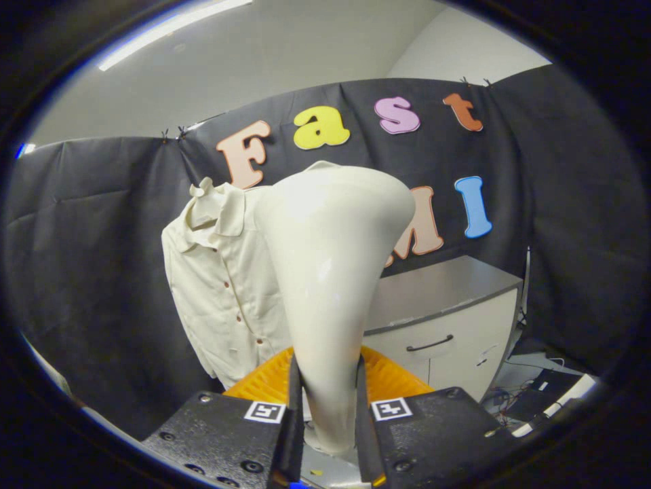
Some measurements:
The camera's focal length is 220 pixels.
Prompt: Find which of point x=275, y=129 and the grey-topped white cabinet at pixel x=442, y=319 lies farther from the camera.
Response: point x=275, y=129

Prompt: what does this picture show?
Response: a fisheye view of a gripper at a glossy white tapered form, with a cream shirt, a cabinet and colourful letters on a black backdrop behind it.

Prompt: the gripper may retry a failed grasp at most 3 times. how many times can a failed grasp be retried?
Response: a failed grasp can be retried up to 3 times.

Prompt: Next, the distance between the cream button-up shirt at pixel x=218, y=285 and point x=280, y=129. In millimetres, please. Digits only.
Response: 757

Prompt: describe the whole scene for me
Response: a gripper with black fingers is in front of a glossy white object that's wide at the top and narrow lower down. behind it there's a cream button-up shirt and a white cabinet with a grey top. colourful letters are stuck on a black cloth backdrop, and a ceiling light is on above.

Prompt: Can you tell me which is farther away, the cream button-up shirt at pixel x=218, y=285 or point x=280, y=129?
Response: point x=280, y=129

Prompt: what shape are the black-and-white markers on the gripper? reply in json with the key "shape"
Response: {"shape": "square"}

